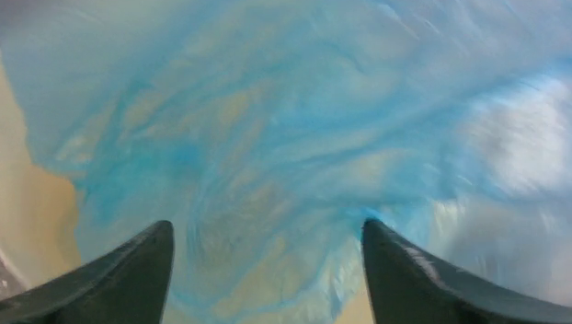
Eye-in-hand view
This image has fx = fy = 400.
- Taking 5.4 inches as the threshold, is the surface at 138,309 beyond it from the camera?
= no
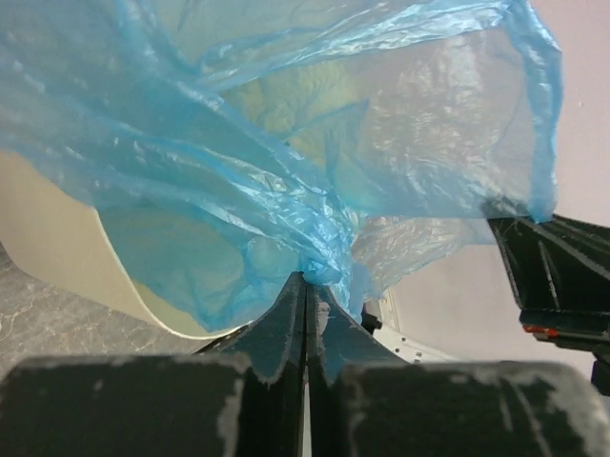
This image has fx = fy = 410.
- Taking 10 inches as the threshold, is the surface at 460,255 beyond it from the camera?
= yes
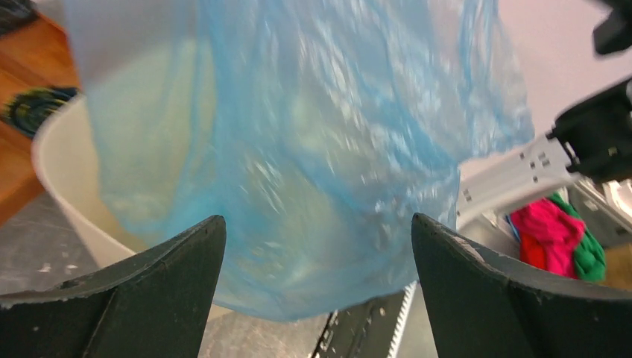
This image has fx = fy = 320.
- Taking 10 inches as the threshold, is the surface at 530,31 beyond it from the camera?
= yes
